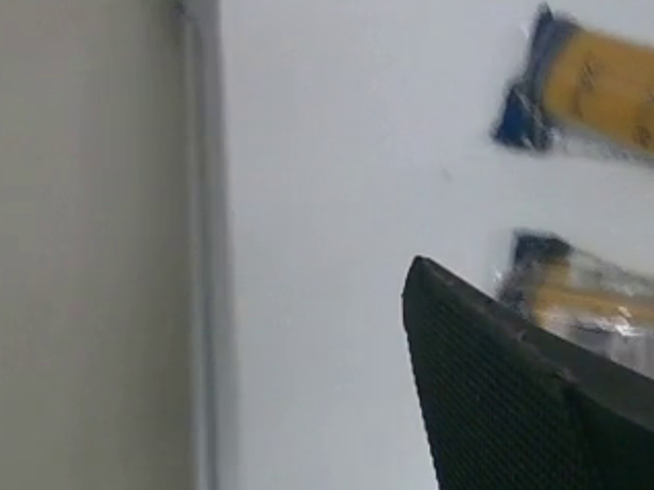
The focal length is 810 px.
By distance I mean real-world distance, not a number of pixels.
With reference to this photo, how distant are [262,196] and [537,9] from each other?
211 mm

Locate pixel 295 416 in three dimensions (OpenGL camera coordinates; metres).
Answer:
(-0.020, -0.100, -0.487)

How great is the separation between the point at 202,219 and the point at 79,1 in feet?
0.661

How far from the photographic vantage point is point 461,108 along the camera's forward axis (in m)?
0.509

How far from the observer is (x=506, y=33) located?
0.513 meters

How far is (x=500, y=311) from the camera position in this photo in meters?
0.118

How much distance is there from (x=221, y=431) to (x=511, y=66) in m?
0.285

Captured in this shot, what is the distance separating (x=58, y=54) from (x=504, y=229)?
13.01 inches

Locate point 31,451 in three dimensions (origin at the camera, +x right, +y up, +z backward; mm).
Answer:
(-165, -116, -443)

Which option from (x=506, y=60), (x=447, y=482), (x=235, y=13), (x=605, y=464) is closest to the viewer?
(x=605, y=464)

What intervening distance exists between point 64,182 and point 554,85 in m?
0.311

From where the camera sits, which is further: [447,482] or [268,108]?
[268,108]

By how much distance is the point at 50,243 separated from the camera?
500 millimetres

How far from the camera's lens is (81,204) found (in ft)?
1.769

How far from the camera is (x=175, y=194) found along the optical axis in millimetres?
649

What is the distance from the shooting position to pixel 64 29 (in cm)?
57.4

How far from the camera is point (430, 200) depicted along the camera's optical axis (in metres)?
0.496

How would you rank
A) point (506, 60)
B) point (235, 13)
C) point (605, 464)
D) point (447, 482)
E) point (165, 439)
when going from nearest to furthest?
point (605, 464) → point (447, 482) → point (506, 60) → point (165, 439) → point (235, 13)

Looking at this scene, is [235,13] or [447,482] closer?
[447,482]

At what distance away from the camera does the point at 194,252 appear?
57.8cm

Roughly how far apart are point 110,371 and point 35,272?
85 millimetres

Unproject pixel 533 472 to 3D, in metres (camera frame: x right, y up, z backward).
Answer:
(0.022, -0.024, -0.094)

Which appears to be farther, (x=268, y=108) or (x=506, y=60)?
(x=268, y=108)
